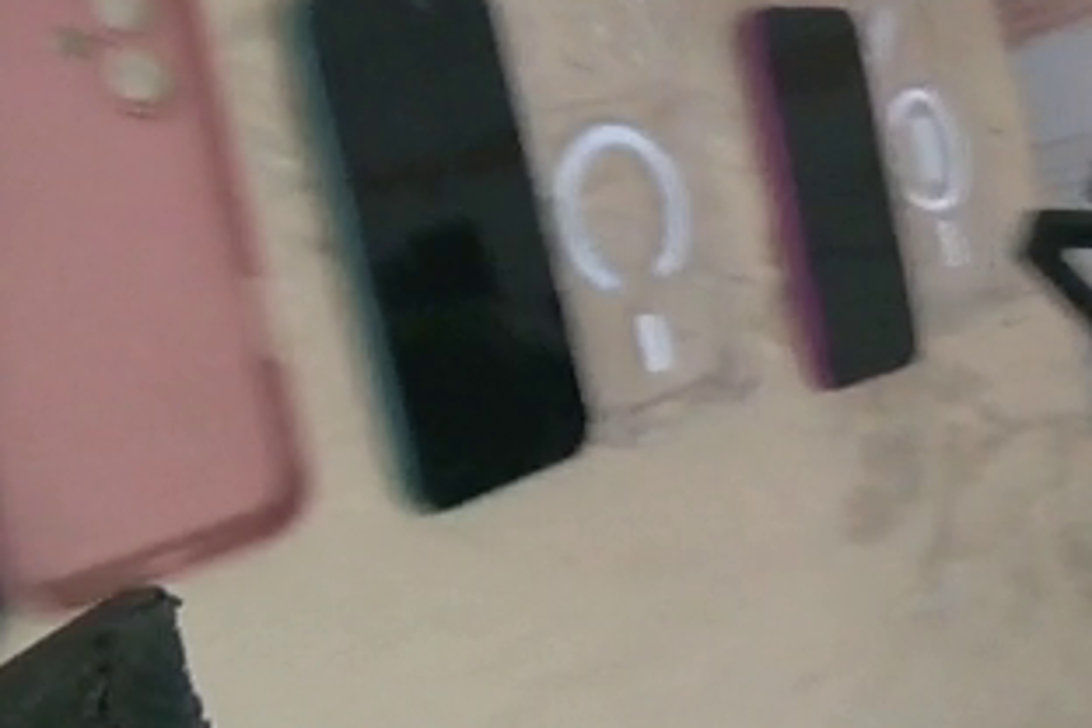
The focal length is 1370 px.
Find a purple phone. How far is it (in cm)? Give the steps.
Position in the image: (817, 127)
Edges: (795, 9), (866, 380)
Size in pixels = √((866 − 795)² + (380 − 9)²) = 378 px
Physical size ≈ 14.7 cm
Depth = focal length × physical size ÷ size in pixels = 1370 × 14.7 ÷ 378 = 53.3 cm
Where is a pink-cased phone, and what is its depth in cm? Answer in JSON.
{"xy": [85, 257], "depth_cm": 31.0}
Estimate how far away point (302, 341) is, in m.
0.350
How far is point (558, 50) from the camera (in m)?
0.442
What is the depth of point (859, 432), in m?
0.524
